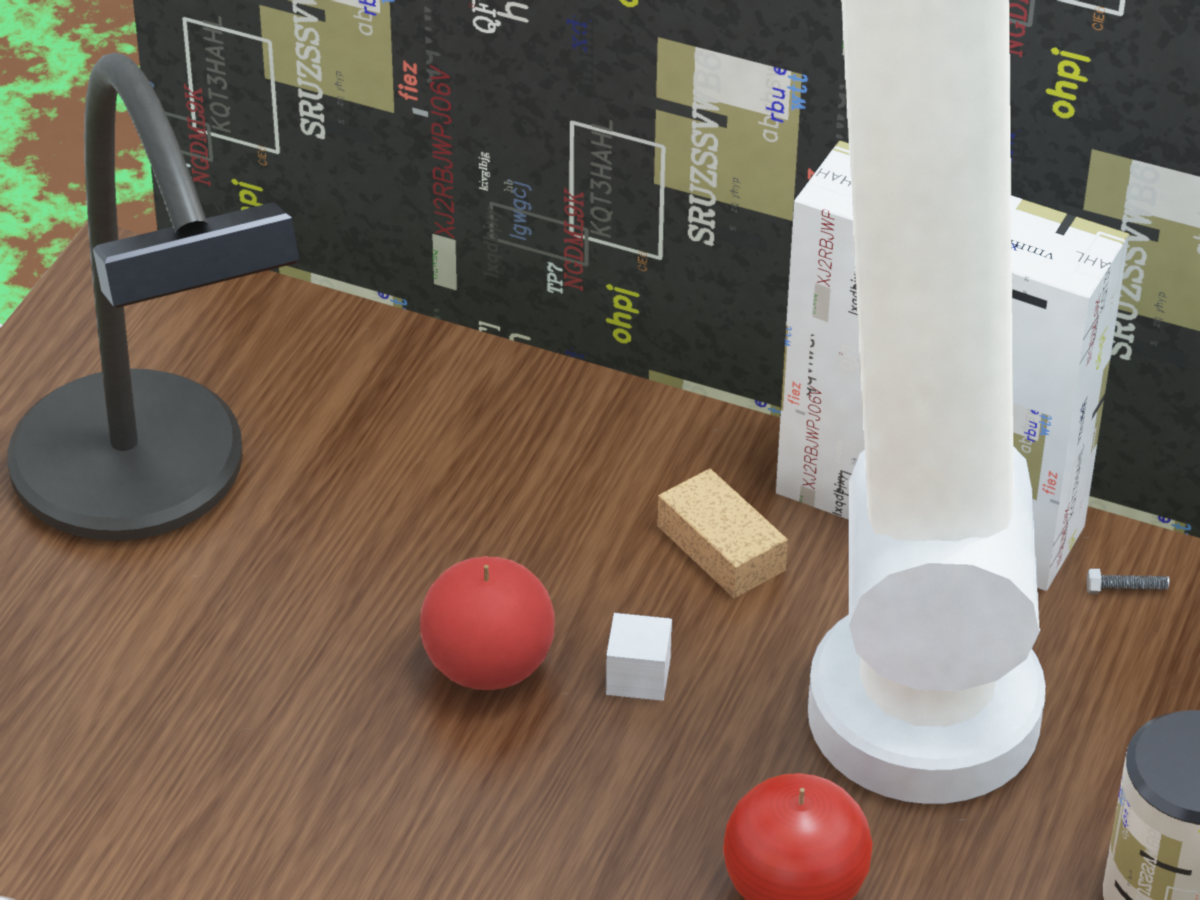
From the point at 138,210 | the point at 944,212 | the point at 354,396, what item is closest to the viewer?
the point at 944,212

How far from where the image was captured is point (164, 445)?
1.94 metres

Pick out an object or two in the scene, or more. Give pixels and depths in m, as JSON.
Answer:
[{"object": "cube", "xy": [638, 656], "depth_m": 1.808}, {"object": "bolt", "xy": [1123, 581], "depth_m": 1.883}]

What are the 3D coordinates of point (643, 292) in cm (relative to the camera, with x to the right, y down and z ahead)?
(2.7, -9.8, 210.3)

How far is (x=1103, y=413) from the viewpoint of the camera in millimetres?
2019

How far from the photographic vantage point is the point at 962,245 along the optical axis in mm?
1545

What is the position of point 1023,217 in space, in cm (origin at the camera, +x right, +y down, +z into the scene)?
(22.3, -12.3, 178.2)

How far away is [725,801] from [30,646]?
15.46 inches

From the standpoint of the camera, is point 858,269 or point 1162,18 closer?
point 858,269

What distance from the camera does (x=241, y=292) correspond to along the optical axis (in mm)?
2065

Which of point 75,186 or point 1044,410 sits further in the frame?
point 75,186

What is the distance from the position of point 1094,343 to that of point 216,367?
541 mm

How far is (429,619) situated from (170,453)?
0.22m

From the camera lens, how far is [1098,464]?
2.05 metres

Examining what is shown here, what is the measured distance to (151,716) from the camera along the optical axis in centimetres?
181.5

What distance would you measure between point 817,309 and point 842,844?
313 millimetres

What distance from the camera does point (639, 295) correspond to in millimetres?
2106

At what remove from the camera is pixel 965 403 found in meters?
1.61
